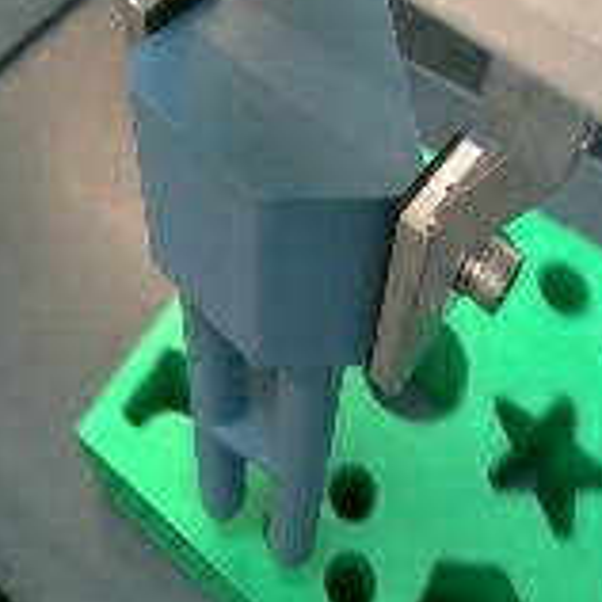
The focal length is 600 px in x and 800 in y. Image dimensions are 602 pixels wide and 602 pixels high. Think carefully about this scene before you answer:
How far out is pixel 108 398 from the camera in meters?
0.280

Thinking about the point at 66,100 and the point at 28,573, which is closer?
the point at 28,573

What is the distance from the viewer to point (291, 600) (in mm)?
238

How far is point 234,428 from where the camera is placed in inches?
7.77

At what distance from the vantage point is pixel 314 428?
0.554 feet

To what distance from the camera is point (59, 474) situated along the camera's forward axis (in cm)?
31.3

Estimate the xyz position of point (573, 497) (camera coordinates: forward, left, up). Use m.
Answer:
(0.270, -0.121, -0.066)

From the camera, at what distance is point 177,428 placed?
27.3 centimetres

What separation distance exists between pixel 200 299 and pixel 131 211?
0.934ft

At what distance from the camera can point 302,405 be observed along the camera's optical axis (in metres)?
0.162

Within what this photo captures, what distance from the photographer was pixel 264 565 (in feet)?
0.802

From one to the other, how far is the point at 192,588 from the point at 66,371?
0.423ft

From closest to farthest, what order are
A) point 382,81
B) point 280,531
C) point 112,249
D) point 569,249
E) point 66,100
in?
point 382,81 < point 280,531 < point 569,249 < point 112,249 < point 66,100

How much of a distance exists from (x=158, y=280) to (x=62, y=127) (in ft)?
0.470

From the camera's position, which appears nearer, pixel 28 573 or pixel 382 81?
pixel 382 81

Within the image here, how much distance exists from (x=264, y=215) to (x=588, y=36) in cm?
6.0

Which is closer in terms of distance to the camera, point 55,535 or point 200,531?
point 200,531

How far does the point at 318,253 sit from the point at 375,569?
0.158 metres

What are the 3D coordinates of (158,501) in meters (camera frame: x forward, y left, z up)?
(0.256, 0.064, -0.067)

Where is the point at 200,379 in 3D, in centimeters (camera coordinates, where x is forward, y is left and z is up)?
(18.3, 3.2, -1.8)

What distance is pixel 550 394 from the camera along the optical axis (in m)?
0.292

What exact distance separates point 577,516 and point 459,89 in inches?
11.36

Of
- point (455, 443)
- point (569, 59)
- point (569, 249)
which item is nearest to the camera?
point (569, 59)
